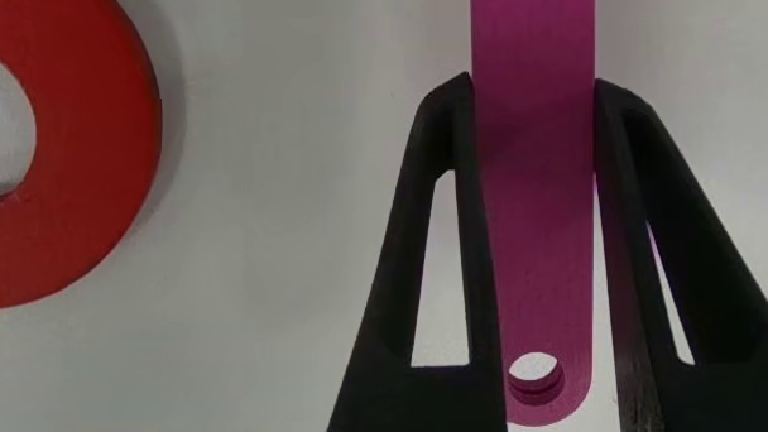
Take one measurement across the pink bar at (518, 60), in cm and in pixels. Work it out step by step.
Actual size ≈ 1.8 cm
Edge pixels: (473, 60), (594, 60)
Size in pixels = 594 − 473 = 121 px
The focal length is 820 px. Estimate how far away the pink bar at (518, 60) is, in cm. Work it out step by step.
Depth = focal length × actual size / size in pixels = 820 × 1.8 / 121 = 12.2 cm
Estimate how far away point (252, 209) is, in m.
0.160
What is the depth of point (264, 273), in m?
0.163
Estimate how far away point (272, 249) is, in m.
0.162
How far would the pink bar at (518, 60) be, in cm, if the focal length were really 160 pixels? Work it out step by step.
Depth = focal length × actual size / size in pixels = 160 × 1.8 / 121 = 2.4 cm
